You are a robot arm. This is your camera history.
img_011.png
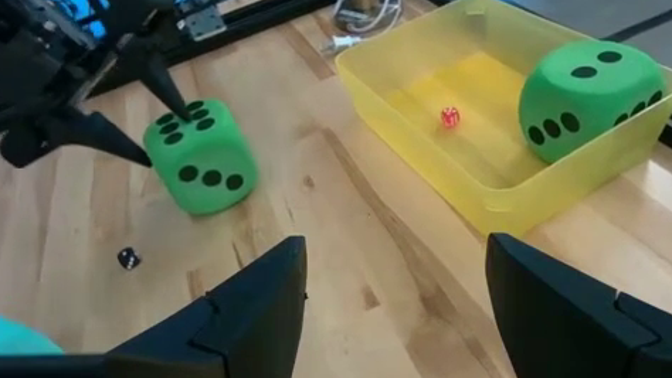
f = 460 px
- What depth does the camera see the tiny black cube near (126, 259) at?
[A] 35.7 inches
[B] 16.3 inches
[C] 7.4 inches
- B
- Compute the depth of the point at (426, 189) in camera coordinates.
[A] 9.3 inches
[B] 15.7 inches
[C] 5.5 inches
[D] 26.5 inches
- B
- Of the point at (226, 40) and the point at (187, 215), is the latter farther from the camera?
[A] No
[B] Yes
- A
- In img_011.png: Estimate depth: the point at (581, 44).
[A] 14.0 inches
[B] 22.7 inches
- A
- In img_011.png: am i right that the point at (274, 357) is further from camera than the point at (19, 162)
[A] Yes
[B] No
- B
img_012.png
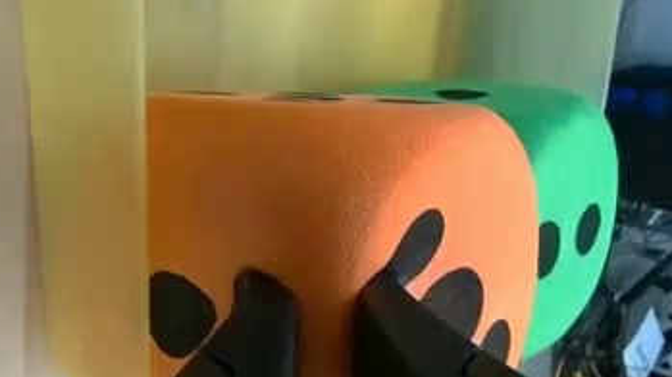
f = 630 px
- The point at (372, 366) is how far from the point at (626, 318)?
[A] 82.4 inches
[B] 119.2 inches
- B
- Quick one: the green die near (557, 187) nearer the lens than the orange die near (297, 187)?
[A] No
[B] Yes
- A
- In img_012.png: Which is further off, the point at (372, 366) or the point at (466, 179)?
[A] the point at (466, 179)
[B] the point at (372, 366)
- A
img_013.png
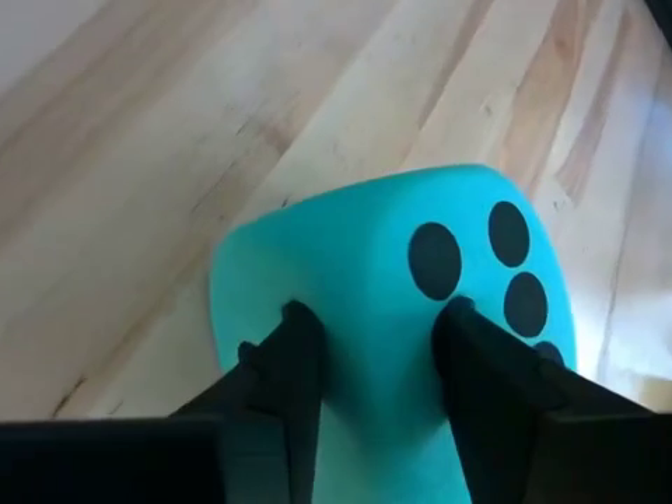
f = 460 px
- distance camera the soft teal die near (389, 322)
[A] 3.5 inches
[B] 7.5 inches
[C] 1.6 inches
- A
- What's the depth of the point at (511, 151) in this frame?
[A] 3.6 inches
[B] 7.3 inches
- B
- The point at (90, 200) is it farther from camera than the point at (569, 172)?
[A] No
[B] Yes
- A
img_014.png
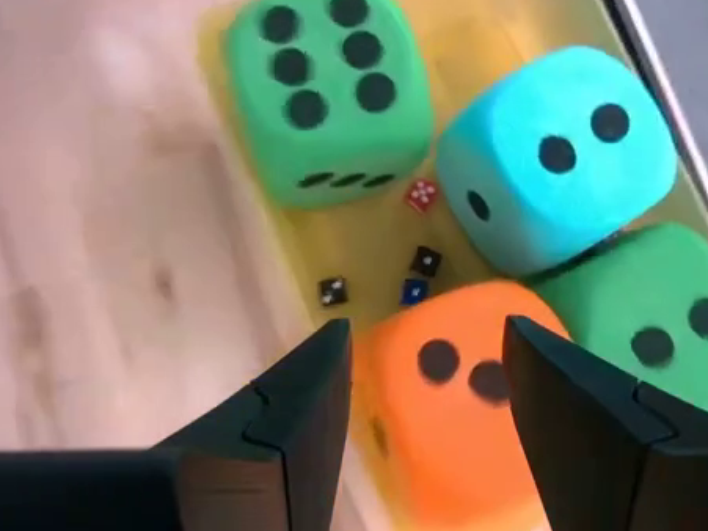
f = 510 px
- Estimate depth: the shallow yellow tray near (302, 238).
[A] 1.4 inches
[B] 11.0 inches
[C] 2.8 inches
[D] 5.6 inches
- B
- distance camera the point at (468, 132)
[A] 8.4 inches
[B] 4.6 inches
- A
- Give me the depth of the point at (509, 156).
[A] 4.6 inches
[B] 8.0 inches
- B
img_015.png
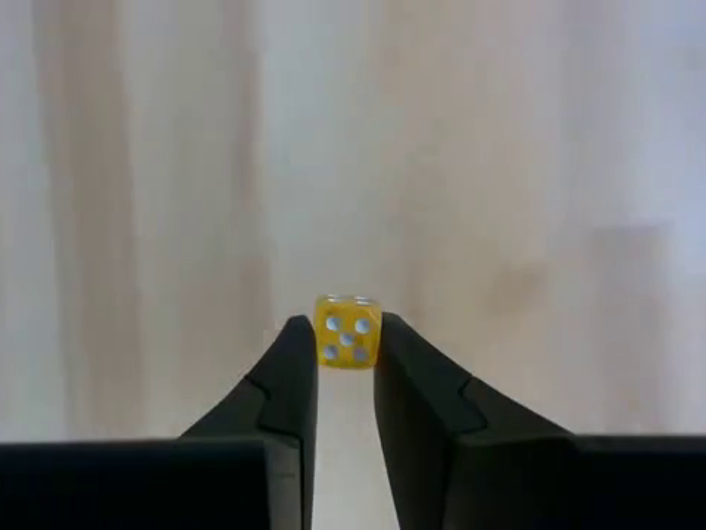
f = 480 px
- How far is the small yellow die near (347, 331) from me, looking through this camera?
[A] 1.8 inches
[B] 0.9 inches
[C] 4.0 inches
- C
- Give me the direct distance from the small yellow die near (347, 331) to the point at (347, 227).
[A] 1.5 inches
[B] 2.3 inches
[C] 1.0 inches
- B
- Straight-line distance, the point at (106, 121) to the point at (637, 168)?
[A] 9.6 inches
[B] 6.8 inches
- B
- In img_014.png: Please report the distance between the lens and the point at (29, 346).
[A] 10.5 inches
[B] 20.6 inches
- A
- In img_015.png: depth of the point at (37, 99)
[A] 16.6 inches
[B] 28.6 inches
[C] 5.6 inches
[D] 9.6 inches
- C
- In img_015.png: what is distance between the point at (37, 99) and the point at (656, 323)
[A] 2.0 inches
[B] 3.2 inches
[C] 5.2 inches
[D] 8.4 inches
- D
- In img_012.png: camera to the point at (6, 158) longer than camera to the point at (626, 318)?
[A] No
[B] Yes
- A
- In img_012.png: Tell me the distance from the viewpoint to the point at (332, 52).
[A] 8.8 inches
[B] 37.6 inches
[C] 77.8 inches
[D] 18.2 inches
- A
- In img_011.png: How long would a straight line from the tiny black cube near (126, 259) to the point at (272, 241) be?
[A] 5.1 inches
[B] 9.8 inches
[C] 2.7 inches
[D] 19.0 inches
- A
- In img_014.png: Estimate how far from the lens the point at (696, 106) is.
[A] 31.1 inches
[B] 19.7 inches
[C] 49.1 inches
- C
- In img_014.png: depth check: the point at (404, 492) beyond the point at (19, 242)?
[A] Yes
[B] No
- B
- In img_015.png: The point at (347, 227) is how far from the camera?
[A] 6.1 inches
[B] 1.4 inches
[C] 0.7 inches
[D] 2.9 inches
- A
